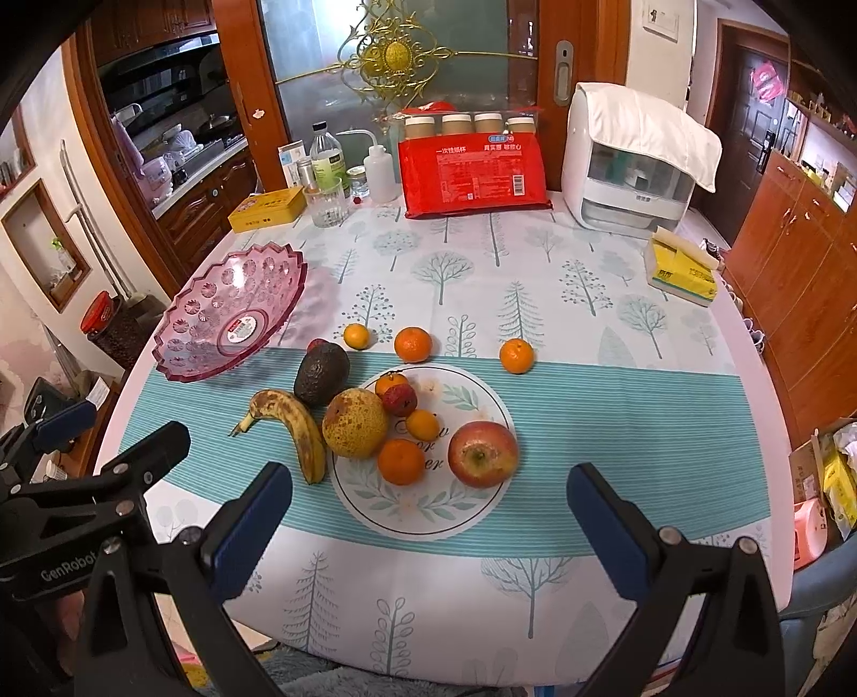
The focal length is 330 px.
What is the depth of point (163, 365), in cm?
35.2
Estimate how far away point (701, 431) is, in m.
0.32
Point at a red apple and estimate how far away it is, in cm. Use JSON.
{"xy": [483, 453], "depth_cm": 28.3}
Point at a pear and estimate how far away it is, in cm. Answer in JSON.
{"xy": [355, 424], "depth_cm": 30.3}
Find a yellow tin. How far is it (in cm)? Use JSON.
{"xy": [267, 209], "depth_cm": 61.6}
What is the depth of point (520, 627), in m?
0.23
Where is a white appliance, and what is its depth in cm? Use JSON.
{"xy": [632, 161], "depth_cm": 41.6}
